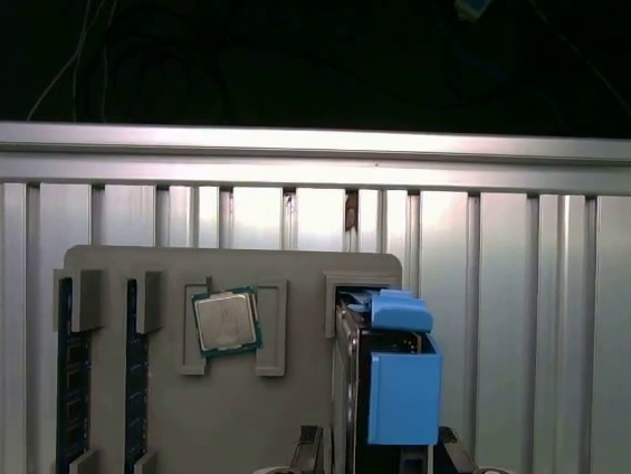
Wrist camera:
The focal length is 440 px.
the processor chip near column 225, row 314 width ... 3.5 cm
the processor chip near column 225, row 314 distance from the grey parts holder near column 225, row 417 ... 6.6 cm
camera depth of the processor chip near column 225, row 314 ... 25.8 cm
